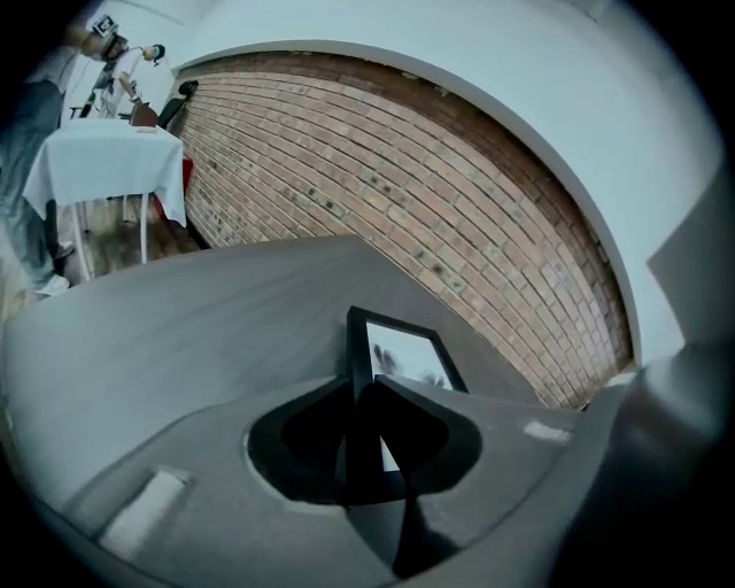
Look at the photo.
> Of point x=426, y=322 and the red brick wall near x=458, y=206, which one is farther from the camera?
the red brick wall near x=458, y=206
